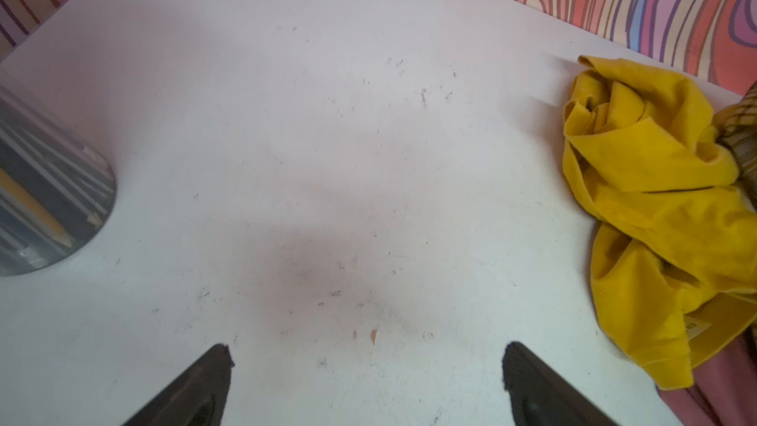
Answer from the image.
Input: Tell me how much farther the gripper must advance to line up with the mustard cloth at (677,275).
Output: 0.093 m more.
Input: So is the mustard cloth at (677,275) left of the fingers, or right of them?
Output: Right for the mustard cloth at (677,275).
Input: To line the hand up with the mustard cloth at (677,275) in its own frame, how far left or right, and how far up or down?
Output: Move 0.226 m to the right and 0.047 m down.
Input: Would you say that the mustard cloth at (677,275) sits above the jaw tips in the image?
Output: Yes.
